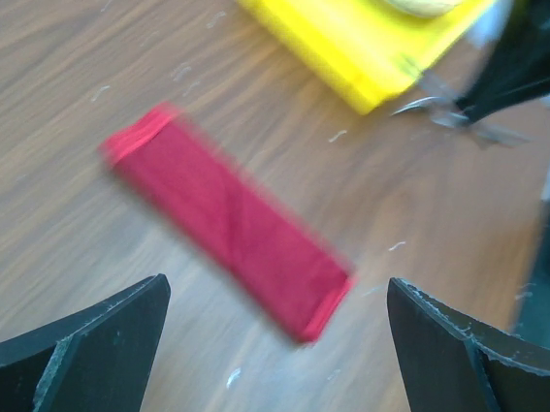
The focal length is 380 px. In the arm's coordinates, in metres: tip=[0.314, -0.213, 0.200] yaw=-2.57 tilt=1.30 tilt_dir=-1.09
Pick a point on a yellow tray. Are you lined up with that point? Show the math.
Yellow tray: at (345, 32)
Spot straight below the gripper: (213, 347)
Gap right in the image: about 0.105 m
Gap up in the image: about 0.331 m
Image right, in the arm's axes = (cos(yaw), sin(yaw)) = (cos(-2.57), sin(-2.57)) = (-0.841, -0.541)
Image up, in the arm's axes = (-sin(yaw), cos(yaw)) = (0.541, -0.841)
Move = gap right * image right + gap up * image up = 0.105 * (-0.841, -0.541) + 0.331 * (0.541, -0.841) = (0.091, -0.335) m
Goal = tip + move = (0.314, -0.213) + (0.091, -0.335) = (0.405, -0.548) m
Length of the move = sqrt(0.091^2 + (-0.335)^2) = 0.347 m
Lined up (within 0.02 m)? 0.347 >= 0.02, so no
